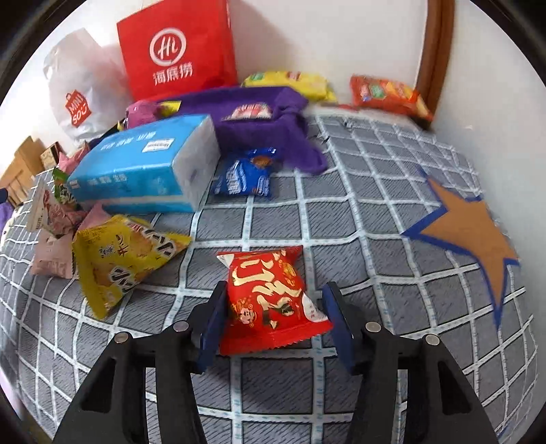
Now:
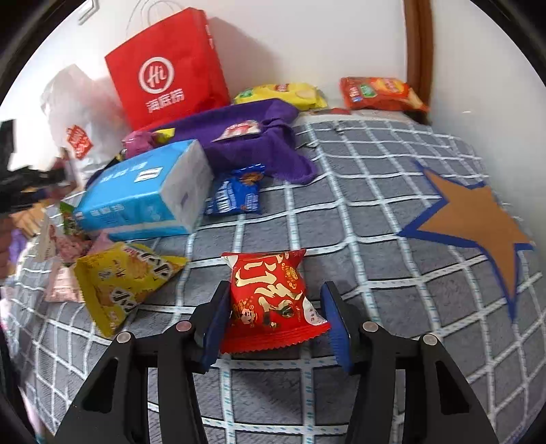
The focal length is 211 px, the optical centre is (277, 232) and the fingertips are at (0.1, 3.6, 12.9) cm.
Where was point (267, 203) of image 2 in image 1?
[277, 189]
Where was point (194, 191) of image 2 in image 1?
[202, 168]
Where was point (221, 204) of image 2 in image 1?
[231, 184]
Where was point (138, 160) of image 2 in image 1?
[144, 130]
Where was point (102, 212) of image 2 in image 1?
[100, 181]
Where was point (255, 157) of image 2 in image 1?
[268, 141]
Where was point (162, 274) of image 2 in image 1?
[165, 253]
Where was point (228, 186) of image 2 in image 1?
[239, 167]
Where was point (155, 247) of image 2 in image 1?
[156, 222]
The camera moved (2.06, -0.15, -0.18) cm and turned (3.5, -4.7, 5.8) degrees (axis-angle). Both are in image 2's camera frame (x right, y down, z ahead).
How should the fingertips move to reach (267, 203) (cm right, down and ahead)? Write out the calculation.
In image 1: (277, 189)
Lens distortion: small
With the camera's turn undone = (277, 189) rotated by (-3.5, 4.7, -5.8) degrees = (291, 202)
Parallax in x = 291 − 267 = 24 px
Pixels from centre = 291 − 277 = 14 px
Depth = (focal length × move right − pixels from centre × move ahead) / parallax = (211 × 2.06 − 14 × (-0.18)) / 24 = (434.66 − (-2.52)) / 24 = 437.18 / 24 = 18.2 cm
Right of the camera = (x − centre x) × depth / focal length = (267 − 277) × 18.2 / 211 = -0.9 cm
Down from the camera = (y − centre y) × depth / focal length = (203 − 232) × 18.2 / 211 = -2.5 cm
Offset = (right, down, depth) − fingertips = (-0.9, -2.5, 18.2) − (0.1, 3.6, 12.9) = (-1.0, -6.1, 5.3) cm
Would closing now pinch that exact spot? no
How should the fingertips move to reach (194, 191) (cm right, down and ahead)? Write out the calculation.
In image 1: (202, 168)
Lens distortion: small
With the camera's turn undone = (202, 168) rotated by (-3.5, 4.7, -5.8) degrees = (217, 190)
Parallax in x = 217 − 194 = 23 px
Pixels from centre = 217 − 277 = -60 px
Depth = (focal length × move right − pixels from centre × move ahead) / parallax = (211 × 2.06 − (-60) × (-0.18)) / 23 = (434.66 − 10.8) / 23 = 423.86 / 23 = 18.4 cm
Right of the camera ≈ -7.8 cm
Down from the camera ≈ -3.8 cm
Offset = (right, down, depth) − fingertips = (-7.8, -3.8, 18.4) − (0.1, 3.6, 12.9) = (-7.9, -7.4, 5.5) cm
Would closing now pinch that exact spot? no
